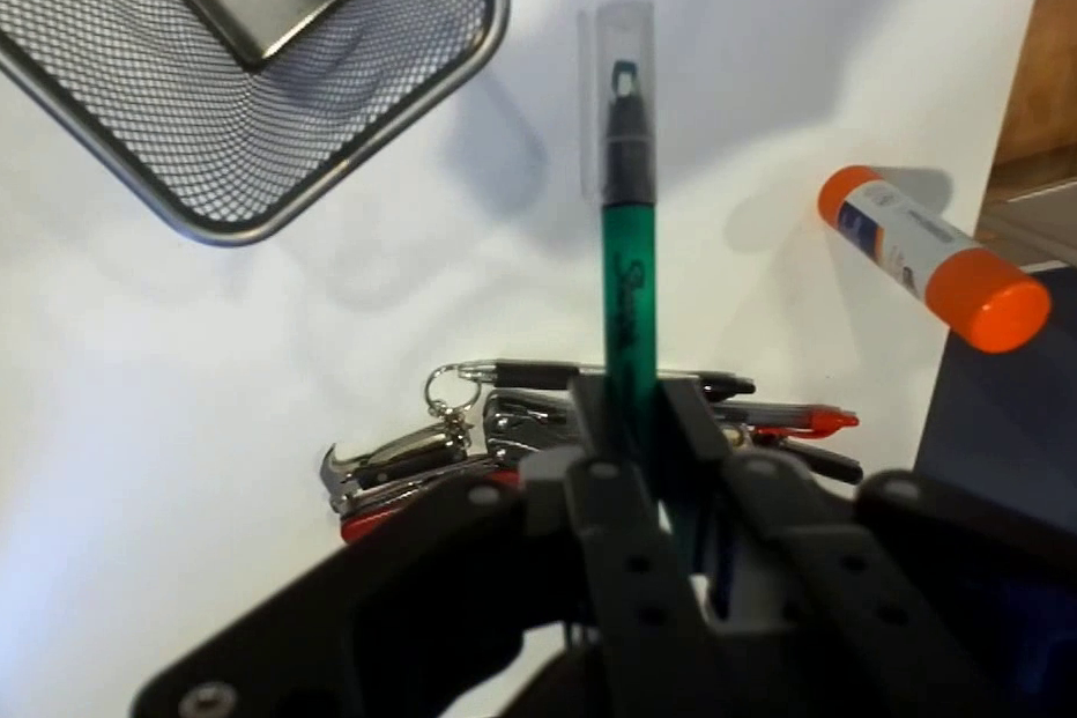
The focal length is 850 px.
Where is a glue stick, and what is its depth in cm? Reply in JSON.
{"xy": [937, 254], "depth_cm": 29.0}
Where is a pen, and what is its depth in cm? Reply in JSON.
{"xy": [631, 283], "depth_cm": 15.8}
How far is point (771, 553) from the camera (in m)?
0.105
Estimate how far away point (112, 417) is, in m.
0.362
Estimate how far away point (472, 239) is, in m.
0.342
